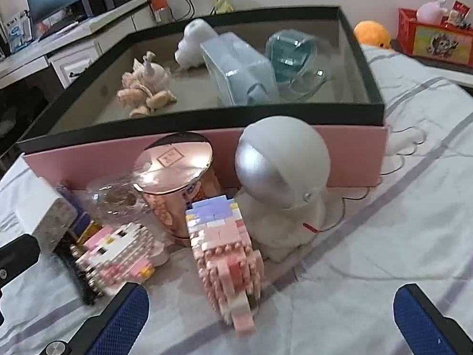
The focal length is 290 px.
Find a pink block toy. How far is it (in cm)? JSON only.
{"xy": [231, 269], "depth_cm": 10.7}
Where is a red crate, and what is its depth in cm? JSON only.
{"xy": [445, 43], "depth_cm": 86.8}
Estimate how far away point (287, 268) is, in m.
0.15
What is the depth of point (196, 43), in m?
0.28
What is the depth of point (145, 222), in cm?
16.2
